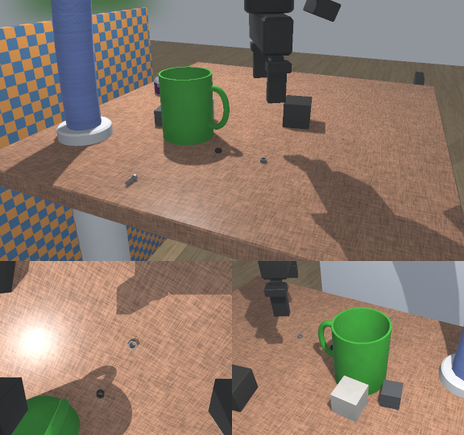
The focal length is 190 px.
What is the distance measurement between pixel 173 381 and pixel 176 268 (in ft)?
0.421

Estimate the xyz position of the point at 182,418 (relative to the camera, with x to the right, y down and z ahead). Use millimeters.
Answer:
(89, 94, 250)

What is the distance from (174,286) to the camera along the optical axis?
0.638 ft

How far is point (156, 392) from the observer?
23.7 centimetres

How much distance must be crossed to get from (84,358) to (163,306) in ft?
0.353

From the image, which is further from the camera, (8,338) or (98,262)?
(8,338)

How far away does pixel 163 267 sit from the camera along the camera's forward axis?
0.189 meters

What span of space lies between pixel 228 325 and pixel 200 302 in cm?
4.3

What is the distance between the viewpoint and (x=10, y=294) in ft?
0.650

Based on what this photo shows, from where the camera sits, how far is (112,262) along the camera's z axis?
0.187 meters

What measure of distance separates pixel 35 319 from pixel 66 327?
0.034 metres

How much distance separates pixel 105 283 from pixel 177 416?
19.1 cm

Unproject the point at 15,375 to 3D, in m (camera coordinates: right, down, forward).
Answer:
(-0.124, 0.034, 0.230)

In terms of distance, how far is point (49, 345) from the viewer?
0.217 meters

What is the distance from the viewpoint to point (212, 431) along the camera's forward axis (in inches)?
10.15

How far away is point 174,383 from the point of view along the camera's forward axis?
233mm

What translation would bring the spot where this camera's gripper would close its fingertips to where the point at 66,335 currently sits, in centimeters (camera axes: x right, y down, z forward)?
(-5.7, -4.2, 10.2)

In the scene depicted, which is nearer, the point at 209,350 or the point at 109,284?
the point at 109,284

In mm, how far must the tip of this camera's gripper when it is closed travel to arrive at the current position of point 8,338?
166

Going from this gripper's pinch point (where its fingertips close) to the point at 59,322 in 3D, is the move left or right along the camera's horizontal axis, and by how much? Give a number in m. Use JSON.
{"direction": "left", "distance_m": 0.063}

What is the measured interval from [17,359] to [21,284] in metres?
0.087

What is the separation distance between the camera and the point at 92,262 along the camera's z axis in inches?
7.37

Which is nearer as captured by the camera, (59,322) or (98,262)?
(98,262)

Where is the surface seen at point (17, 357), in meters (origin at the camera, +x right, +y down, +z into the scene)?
(-0.116, 0.011, 0.222)
